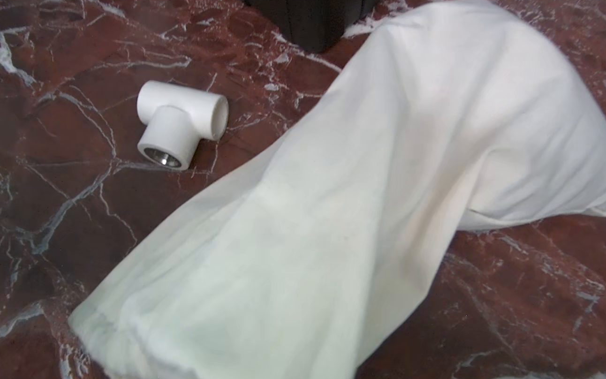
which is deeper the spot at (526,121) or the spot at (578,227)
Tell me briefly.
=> The spot at (578,227) is the farther one.
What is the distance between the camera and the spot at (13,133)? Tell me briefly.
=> About 0.278 m.
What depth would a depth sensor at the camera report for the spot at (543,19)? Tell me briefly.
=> 0.289 m or so.
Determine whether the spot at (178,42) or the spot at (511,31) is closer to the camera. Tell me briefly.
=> The nearer one is the spot at (511,31).
